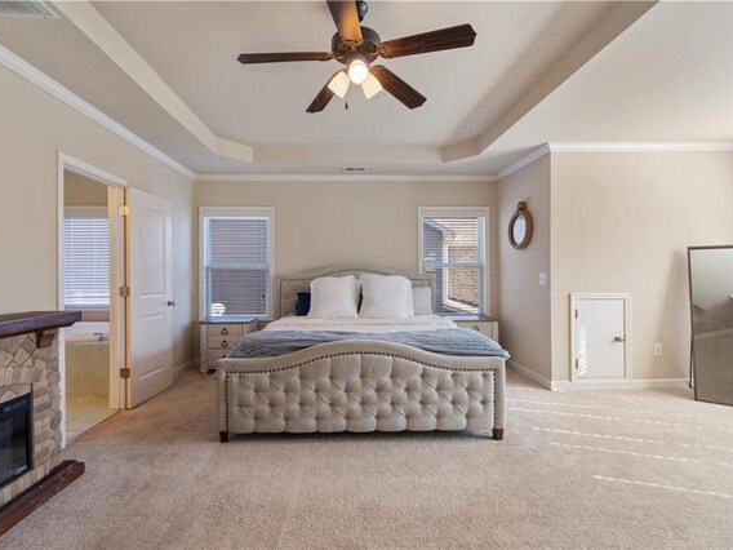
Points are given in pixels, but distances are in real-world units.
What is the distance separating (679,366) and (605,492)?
2737 millimetres

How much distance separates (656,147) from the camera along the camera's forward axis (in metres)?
4.04

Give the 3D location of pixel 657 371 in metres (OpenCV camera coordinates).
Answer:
(3.08, 1.02, 4.10)

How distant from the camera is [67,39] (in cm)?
203

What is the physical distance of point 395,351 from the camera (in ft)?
9.12

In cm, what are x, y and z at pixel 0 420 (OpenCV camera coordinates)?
(-198, 79, 196)

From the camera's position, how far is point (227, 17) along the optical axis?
2.15 meters

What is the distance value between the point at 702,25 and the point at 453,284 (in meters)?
3.62

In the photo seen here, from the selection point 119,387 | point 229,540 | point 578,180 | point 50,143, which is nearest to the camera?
point 229,540

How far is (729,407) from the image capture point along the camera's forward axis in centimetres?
359

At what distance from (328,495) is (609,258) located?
366 centimetres

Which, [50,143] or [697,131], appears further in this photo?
[697,131]

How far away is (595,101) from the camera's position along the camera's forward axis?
297 centimetres

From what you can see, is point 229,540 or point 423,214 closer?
point 229,540

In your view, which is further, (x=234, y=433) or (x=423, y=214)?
(x=423, y=214)

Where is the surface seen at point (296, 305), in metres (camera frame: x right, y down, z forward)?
(-0.92, 0.39, 4.85)

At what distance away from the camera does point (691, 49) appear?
2.32 m

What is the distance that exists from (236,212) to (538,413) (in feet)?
13.9

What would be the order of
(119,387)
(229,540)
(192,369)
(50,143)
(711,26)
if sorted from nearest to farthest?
1. (229,540)
2. (711,26)
3. (50,143)
4. (119,387)
5. (192,369)

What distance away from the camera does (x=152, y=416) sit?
327 cm

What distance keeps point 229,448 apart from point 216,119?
299 cm

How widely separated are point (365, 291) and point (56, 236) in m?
2.98

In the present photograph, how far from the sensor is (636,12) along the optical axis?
1987mm
